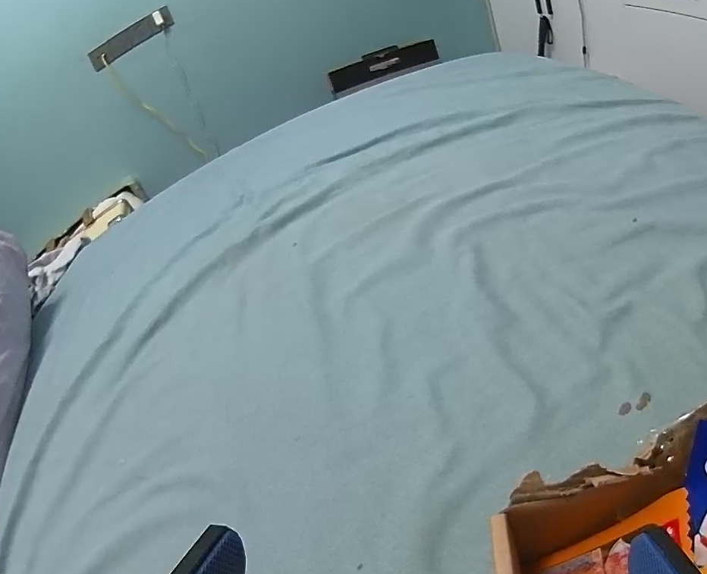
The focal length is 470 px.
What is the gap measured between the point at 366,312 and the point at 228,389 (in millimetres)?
134

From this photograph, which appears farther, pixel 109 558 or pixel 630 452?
pixel 109 558

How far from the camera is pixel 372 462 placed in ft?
0.918

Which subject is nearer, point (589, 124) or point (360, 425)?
point (360, 425)

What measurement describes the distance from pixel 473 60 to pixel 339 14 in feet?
2.898

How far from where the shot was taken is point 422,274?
0.402 m

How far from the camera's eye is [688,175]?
0.392 metres

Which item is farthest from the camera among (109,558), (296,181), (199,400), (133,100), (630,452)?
(133,100)

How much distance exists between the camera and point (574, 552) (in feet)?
0.572

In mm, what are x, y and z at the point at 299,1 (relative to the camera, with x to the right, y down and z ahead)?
(-245, -1068, 1503)

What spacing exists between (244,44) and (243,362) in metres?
1.527

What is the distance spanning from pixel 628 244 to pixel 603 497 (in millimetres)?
262

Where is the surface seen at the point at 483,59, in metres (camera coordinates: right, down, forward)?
(0.254, -0.514, 0.920)

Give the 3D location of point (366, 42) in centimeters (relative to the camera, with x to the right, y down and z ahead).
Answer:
(0.9, -95.5, 164.0)

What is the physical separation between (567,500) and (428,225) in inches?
13.10

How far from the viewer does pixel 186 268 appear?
58.9 centimetres

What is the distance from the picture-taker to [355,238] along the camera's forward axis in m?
0.484

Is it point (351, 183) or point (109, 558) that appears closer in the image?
point (109, 558)

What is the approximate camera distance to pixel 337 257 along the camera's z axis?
0.469 m

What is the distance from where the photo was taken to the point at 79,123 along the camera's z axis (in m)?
1.484

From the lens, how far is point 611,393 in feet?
0.829

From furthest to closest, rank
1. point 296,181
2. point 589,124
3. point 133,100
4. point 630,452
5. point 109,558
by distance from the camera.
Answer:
point 133,100
point 296,181
point 589,124
point 109,558
point 630,452

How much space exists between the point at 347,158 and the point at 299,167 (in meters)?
0.086
